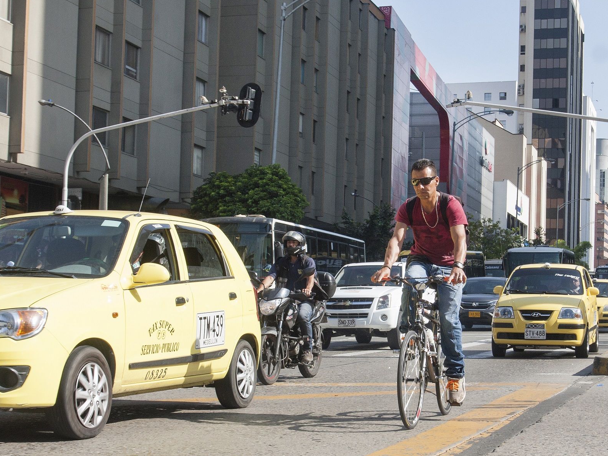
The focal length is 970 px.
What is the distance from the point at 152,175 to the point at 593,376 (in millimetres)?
28011

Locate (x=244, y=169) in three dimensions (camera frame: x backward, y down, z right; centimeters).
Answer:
(-4377, -266, -271)

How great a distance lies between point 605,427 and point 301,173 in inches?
1764

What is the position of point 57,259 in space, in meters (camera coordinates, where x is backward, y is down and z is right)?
(-6.83, 0.22, -1.75)

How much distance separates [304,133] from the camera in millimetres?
51606

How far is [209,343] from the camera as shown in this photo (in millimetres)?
7673

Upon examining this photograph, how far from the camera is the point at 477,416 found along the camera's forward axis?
747cm

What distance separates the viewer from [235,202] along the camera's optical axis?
122 ft

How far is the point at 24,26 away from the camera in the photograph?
2929 cm

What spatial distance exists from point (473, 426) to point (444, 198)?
1717mm

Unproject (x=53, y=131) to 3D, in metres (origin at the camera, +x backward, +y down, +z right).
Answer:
(-31.38, -3.14, -8.15)

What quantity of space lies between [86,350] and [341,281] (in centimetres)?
1337

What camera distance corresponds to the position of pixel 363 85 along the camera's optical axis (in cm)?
6183

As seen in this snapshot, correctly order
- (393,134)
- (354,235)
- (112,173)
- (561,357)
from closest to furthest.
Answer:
(561,357) → (112,173) → (354,235) → (393,134)

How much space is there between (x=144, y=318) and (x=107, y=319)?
451 mm

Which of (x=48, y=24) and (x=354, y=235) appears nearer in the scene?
(x=48, y=24)

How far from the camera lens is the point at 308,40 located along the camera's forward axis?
52.4 meters

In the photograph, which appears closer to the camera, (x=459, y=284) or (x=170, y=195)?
(x=459, y=284)

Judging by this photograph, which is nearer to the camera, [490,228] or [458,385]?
[458,385]

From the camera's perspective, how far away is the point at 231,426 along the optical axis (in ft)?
23.0

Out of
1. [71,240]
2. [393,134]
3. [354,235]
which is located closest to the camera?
[71,240]

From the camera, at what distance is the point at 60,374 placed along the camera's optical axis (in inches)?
235

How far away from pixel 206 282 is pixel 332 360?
718 cm
